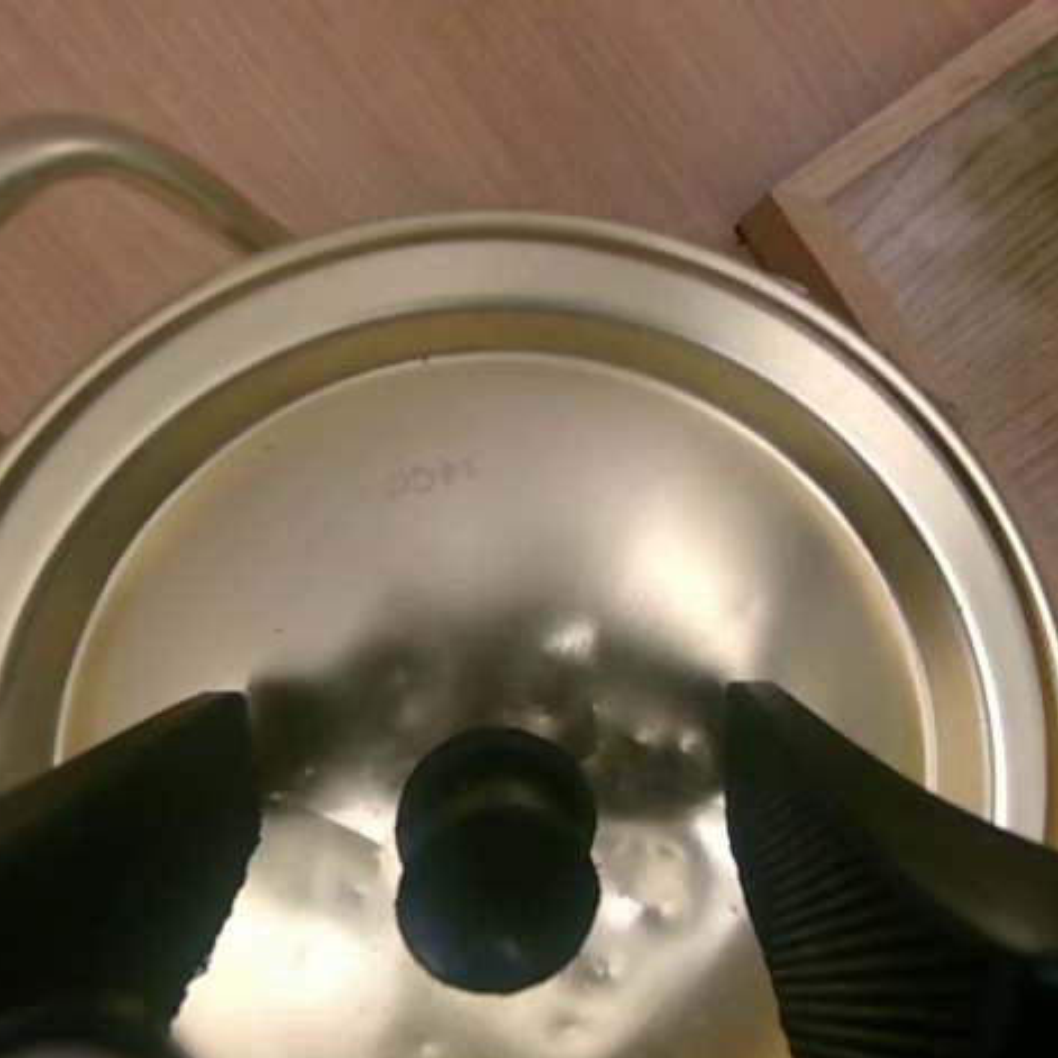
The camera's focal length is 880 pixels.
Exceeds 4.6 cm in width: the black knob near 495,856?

no

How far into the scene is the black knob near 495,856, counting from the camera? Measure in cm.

9.9 cm

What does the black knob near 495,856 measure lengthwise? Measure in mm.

34 mm

